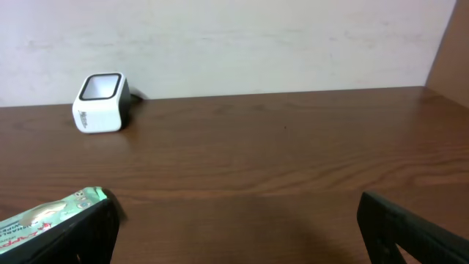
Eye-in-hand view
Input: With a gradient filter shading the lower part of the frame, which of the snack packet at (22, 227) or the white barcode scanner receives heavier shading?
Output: the snack packet
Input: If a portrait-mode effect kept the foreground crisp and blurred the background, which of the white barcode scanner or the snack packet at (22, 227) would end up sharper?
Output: the snack packet
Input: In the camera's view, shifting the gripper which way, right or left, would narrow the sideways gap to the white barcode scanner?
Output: left
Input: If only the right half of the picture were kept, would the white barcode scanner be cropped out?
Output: yes
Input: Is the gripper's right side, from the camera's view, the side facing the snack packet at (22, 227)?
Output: no
